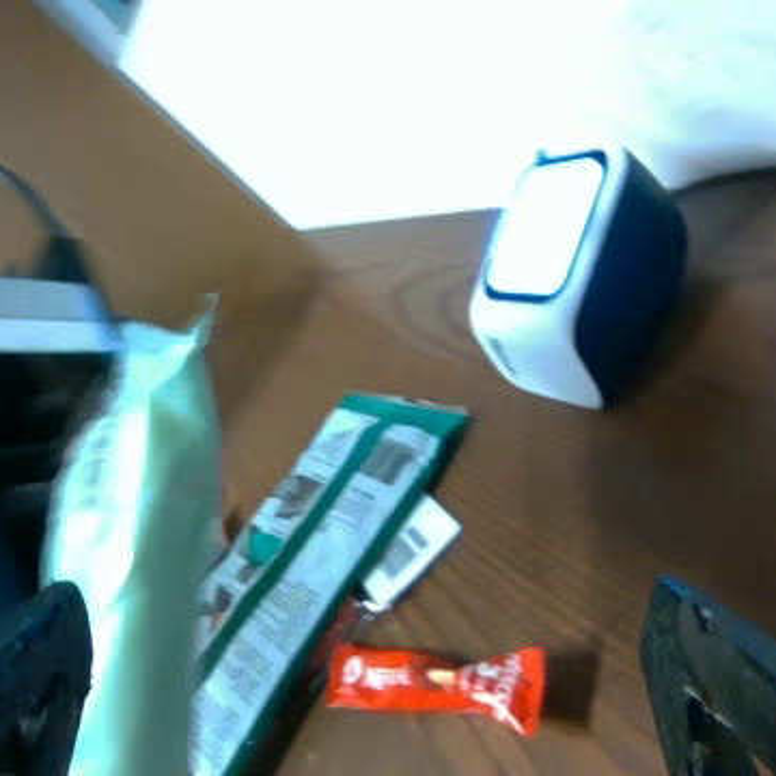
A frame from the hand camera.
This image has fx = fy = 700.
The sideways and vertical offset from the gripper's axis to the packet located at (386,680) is 1.5cm to the right and 20.9cm down.
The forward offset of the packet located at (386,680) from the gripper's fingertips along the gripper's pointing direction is 18.6cm.
